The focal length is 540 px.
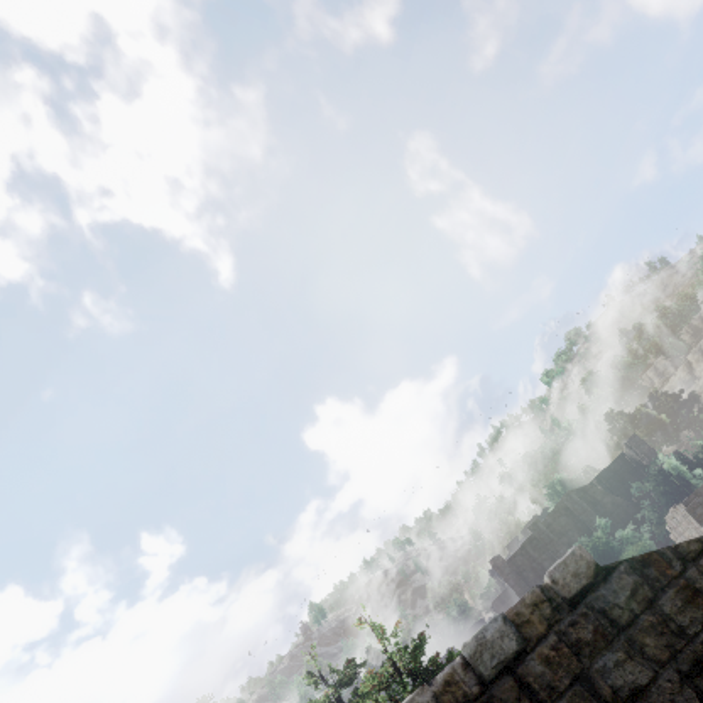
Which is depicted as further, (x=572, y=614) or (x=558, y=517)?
(x=558, y=517)

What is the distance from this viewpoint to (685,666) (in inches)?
218

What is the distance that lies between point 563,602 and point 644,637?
2.84ft

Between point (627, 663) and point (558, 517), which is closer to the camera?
point (627, 663)

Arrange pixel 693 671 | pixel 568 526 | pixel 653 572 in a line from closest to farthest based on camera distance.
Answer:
pixel 693 671 < pixel 653 572 < pixel 568 526

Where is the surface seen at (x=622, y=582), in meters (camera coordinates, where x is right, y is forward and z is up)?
(3.13, 6.07, -2.64)

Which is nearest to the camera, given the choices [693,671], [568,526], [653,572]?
[693,671]

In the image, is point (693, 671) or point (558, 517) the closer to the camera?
point (693, 671)

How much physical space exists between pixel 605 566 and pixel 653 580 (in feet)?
1.65

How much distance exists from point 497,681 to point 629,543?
135ft

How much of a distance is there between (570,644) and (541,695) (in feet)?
1.97

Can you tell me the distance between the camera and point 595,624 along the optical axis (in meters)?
5.95

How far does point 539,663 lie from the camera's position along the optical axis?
5.92 meters

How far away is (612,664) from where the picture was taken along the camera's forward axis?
5.73m

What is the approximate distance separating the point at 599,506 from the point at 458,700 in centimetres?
5128

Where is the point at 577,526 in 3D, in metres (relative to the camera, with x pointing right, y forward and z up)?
(21.69, 50.57, -16.59)

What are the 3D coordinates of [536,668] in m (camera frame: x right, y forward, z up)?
(2.06, 5.91, -3.47)

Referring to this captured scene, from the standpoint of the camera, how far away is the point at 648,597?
5.93 meters

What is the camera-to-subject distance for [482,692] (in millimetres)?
5950

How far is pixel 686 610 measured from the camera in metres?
5.77

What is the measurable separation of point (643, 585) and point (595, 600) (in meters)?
0.56

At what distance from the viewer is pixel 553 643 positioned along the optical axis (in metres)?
5.98

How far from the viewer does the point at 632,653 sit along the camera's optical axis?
5.73 metres
